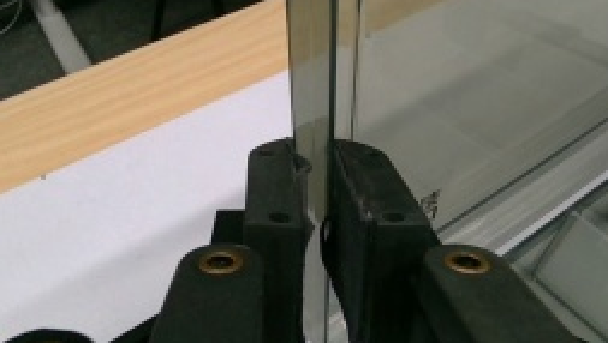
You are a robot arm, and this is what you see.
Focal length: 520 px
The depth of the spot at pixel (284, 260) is 81mm.
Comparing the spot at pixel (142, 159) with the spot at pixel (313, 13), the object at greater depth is the spot at pixel (142, 159).
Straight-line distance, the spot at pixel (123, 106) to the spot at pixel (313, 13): 243mm.
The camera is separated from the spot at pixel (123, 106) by 309mm.
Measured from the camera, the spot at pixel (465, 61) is 140mm away.
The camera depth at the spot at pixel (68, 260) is 214mm.
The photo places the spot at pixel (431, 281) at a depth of 71mm.
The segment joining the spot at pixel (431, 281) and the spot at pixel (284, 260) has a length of 22mm.
